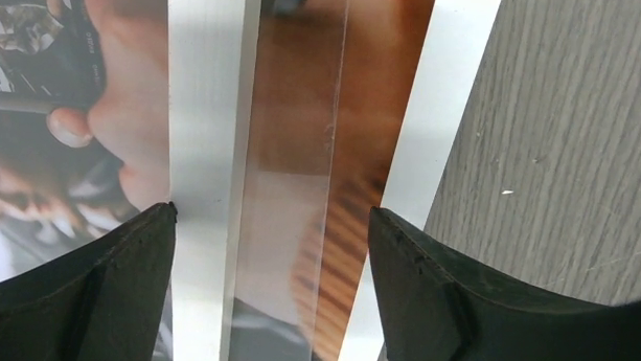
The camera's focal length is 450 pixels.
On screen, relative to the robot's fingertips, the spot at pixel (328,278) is lower.
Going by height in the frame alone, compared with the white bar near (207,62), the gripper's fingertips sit lower.
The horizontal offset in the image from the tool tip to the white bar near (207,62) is 2 cm to the left.
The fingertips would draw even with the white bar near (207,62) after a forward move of 2 cm.
